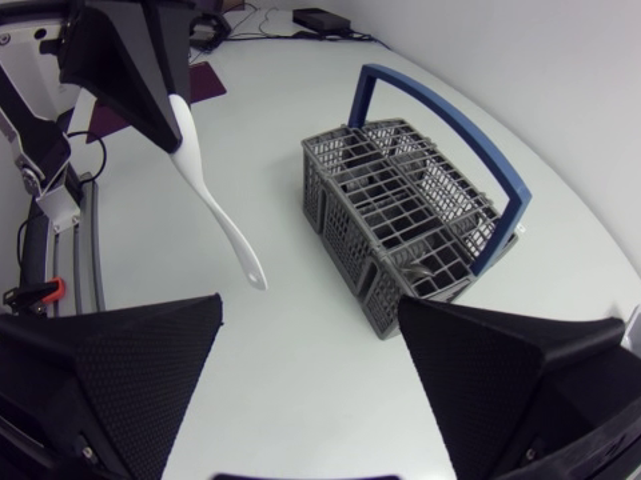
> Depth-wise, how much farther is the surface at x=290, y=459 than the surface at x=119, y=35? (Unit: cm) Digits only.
16.5
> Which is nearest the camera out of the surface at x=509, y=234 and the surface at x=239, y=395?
surface at x=509, y=234
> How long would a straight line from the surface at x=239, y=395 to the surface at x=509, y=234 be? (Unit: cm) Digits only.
29.2
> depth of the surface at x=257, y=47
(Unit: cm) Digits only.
79.4
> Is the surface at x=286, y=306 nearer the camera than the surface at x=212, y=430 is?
No
